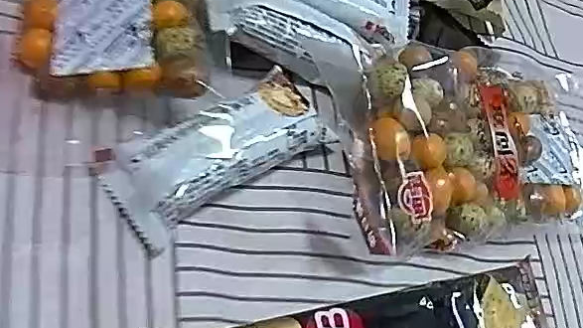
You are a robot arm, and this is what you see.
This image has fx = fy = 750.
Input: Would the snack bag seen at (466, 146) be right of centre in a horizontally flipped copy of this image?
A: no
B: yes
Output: A
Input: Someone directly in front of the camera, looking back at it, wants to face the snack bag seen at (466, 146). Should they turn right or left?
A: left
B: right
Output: A
